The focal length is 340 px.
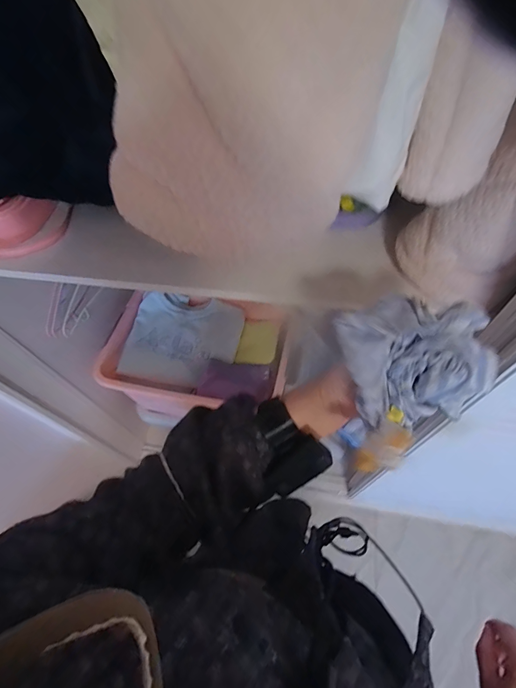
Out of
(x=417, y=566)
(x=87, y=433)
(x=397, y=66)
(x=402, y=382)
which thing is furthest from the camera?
(x=417, y=566)

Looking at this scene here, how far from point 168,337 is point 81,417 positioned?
29.6 cm

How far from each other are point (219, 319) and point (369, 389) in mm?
739

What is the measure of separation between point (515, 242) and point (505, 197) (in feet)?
0.158

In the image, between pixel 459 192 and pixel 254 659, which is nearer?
pixel 254 659

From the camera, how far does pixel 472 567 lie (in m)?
1.156

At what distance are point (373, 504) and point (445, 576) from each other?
35.5 cm

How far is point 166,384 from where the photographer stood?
920mm

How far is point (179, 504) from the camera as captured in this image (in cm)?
34.1

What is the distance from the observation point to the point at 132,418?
918 millimetres

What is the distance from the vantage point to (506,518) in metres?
1.143

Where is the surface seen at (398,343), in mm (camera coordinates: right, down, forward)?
(131, 0, 317)

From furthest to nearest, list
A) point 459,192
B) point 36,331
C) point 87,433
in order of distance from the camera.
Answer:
1. point 87,433
2. point 36,331
3. point 459,192

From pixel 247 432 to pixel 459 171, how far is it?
29.4 cm

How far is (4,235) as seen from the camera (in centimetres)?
54.5

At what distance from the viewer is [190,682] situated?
17.0 centimetres

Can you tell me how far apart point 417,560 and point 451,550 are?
0.410 feet

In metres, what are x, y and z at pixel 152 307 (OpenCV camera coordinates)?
(-0.310, -0.107, 0.997)

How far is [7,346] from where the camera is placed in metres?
0.700

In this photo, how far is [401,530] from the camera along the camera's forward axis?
1.228 m

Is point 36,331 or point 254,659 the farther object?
point 36,331

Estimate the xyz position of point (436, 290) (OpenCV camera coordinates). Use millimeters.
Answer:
(223, -67, 423)
